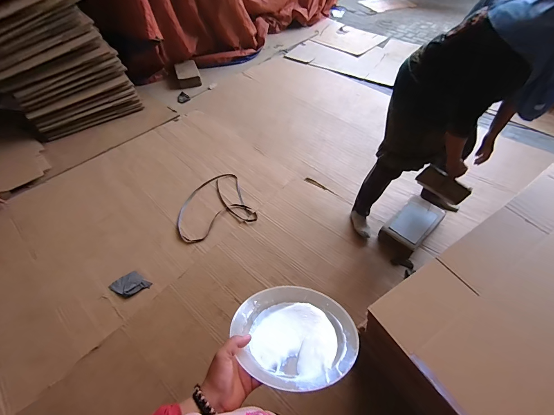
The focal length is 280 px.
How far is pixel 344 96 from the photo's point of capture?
224.9 cm

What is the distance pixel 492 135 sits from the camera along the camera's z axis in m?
1.173

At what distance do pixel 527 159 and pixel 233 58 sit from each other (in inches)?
91.39

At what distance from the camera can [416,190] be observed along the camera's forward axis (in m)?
1.679

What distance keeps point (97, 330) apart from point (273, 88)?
2.090m

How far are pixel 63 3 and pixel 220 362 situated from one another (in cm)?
218.5

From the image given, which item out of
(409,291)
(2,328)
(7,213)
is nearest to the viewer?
(409,291)

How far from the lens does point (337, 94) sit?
227.2 cm

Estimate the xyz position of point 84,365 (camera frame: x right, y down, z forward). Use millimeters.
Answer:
(-781, 640, 1134)

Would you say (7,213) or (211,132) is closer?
(7,213)

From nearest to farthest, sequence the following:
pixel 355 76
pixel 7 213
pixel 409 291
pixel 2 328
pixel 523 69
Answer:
pixel 409 291 < pixel 523 69 < pixel 2 328 < pixel 7 213 < pixel 355 76

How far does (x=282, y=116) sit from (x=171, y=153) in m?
0.884

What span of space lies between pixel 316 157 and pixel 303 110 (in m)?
0.533

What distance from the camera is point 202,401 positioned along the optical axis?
1.296 ft

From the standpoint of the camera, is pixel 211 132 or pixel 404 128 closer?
pixel 404 128

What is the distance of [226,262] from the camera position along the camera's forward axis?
57.37 inches

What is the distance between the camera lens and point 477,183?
5.917ft

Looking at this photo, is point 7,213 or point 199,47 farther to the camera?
point 199,47

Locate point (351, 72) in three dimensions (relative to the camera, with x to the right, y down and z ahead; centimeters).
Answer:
(65.5, -118.8, 245.9)

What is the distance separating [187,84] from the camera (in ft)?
7.543

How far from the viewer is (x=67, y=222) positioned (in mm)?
1531

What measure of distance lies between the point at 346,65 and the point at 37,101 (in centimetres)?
236.3

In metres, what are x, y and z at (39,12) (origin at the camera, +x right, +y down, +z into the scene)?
(-1.335, -1.096, 1.567)
